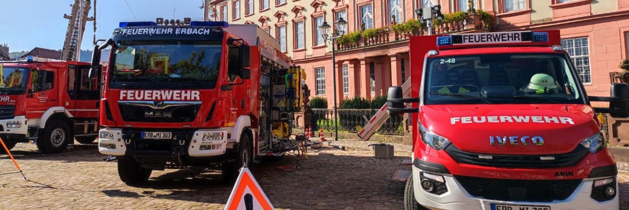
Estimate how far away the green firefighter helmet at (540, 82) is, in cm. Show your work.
Edge pixels: (527, 86), (557, 86)
Actual size ~ 34.7 cm
Size in pixels = 557 - 527 = 30 px
Focal length ~ 390 px
Distance = focal length * actual size / size in pixels = 390 * 34.7 / 30 = 451.1 cm
